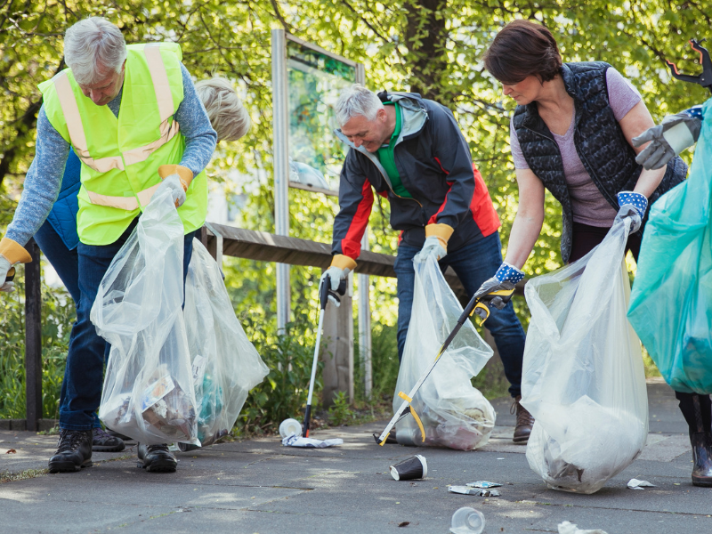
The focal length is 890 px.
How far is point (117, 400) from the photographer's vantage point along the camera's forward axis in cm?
284

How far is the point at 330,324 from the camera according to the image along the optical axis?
496cm

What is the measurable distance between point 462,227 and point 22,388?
2.57 meters

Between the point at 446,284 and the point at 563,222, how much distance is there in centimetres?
69

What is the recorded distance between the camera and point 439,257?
3812 millimetres

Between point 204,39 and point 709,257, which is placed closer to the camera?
point 709,257

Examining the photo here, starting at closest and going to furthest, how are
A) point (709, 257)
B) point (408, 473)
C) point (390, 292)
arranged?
point (709, 257) → point (408, 473) → point (390, 292)

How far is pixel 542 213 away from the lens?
10.8 feet

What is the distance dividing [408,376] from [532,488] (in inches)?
41.2

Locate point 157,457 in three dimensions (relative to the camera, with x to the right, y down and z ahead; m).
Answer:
(-0.68, 0.65, 3.06)

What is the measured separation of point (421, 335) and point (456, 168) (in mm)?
778

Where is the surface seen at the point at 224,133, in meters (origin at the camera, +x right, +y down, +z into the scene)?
(-0.57, -0.58, 3.84)

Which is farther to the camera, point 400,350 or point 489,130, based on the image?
point 489,130

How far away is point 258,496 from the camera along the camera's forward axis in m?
2.62

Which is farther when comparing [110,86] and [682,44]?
[682,44]

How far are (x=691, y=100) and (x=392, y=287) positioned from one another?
3.27 m

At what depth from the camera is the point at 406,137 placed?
155 inches

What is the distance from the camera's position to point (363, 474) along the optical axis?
306cm

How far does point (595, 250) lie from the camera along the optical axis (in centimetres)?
274

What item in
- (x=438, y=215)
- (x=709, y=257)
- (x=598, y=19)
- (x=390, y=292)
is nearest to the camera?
(x=709, y=257)

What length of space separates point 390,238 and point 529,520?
20.2ft

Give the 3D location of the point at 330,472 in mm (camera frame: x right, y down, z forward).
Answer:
(-89, 719, 3110)

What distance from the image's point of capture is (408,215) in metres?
4.09
